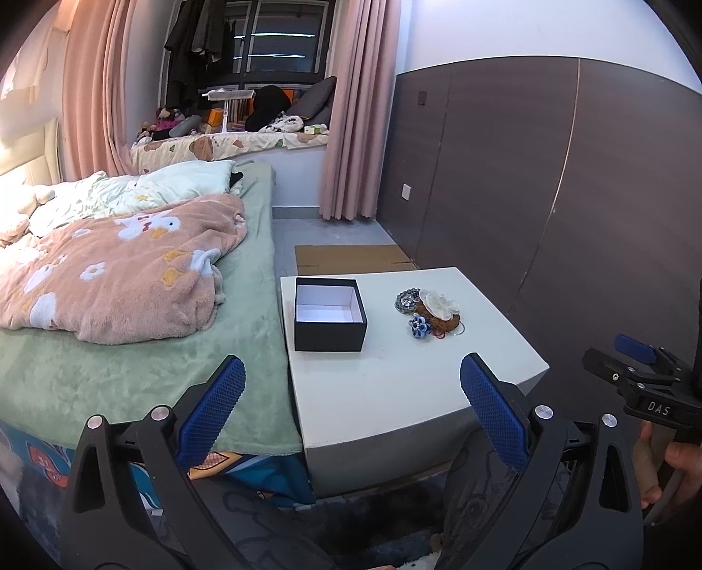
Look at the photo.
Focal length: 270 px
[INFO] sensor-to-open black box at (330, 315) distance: 19 inches
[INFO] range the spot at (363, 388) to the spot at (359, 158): 67 inches
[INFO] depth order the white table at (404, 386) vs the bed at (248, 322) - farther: the bed
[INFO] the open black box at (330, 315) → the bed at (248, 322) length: 6 inches
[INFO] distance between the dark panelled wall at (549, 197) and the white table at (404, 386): 31 inches
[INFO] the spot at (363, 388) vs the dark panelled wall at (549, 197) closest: the spot at (363, 388)
